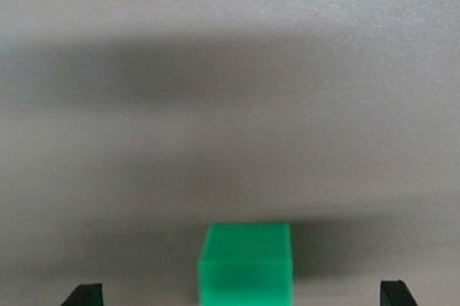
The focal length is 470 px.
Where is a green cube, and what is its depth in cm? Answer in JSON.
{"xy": [245, 282], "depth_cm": 17.4}
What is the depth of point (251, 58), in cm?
19.0
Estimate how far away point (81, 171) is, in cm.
20.1
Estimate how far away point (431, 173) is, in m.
0.200
